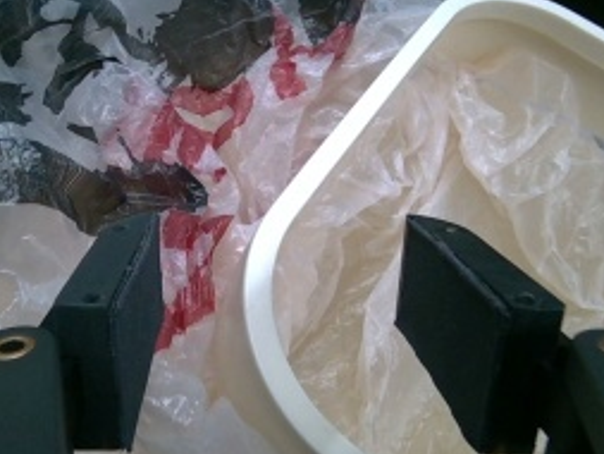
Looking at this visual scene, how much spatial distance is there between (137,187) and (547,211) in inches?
6.09

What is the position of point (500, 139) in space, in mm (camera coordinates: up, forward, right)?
(33, 206, 74)

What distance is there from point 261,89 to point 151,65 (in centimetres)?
3.7

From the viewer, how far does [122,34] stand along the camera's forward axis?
0.164m

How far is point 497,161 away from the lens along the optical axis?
8.14 inches

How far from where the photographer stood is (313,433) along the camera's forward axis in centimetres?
9.3

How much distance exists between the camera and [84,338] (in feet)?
0.220

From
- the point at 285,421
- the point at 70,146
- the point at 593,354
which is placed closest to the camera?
the point at 593,354

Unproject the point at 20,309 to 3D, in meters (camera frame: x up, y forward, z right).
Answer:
(-0.018, 0.108, -0.063)

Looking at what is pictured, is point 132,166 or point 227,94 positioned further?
point 227,94

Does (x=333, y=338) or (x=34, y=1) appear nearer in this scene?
(x=34, y=1)

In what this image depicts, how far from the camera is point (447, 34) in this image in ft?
0.613

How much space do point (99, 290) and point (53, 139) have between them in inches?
2.61

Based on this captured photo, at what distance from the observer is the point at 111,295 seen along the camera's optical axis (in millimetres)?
70

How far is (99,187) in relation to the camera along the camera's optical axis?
0.127 metres

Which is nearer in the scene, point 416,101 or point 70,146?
point 70,146

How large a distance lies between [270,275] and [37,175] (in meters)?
0.058

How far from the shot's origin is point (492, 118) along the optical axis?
20.5 centimetres

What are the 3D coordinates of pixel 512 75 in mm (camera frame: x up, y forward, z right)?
(56, 203, 77)

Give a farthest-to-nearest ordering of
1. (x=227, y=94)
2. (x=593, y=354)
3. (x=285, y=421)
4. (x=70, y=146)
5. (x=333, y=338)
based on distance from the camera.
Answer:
1. (x=333, y=338)
2. (x=227, y=94)
3. (x=70, y=146)
4. (x=285, y=421)
5. (x=593, y=354)

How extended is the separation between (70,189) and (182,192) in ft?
0.104

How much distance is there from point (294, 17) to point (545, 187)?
113 mm

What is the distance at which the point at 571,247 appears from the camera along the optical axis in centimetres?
21.4
